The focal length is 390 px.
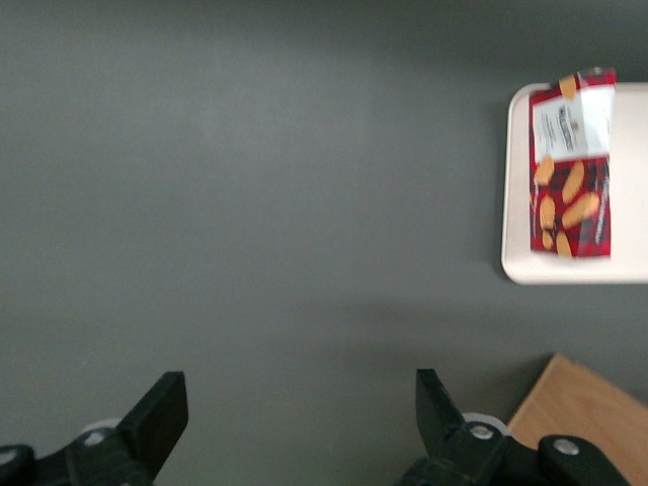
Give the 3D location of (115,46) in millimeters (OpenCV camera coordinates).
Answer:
(-279, -267, 515)

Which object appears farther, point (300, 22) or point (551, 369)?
point (551, 369)

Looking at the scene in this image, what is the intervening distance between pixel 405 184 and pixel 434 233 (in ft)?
0.262

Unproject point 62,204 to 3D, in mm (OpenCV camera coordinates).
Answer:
(-367, -61, 540)

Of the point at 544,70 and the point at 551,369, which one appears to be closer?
the point at 544,70

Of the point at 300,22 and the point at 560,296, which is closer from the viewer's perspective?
the point at 300,22

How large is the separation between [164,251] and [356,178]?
28.8cm

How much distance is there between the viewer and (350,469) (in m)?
0.595

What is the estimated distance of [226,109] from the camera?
20.76 inches

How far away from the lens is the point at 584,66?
0.524 meters

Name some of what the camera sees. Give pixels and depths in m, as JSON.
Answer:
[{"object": "red cookie box", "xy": [573, 166], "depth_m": 0.465}]

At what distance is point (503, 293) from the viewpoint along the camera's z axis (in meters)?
0.561

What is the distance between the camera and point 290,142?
1.749 feet

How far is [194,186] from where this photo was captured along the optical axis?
1.771 ft

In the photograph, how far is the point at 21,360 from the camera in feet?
1.867

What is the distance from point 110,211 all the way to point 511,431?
0.654 m

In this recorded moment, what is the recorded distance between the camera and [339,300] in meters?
0.561

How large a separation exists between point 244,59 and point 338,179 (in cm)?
20.2
